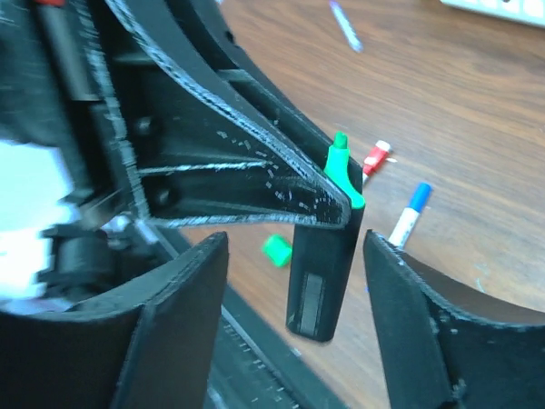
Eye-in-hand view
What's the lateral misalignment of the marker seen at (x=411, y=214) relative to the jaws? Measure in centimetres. Roughly 11.5 cm right.
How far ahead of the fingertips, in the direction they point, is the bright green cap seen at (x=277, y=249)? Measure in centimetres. 13.2 cm from the fingertips.
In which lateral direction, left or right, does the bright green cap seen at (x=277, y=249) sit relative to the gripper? My answer: left.
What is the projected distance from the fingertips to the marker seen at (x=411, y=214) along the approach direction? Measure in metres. The marker seen at (x=411, y=214): 0.134 m.
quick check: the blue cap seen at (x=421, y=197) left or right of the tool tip Right, as far as I can tell.
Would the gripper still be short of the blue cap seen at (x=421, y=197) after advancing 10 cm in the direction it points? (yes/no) yes
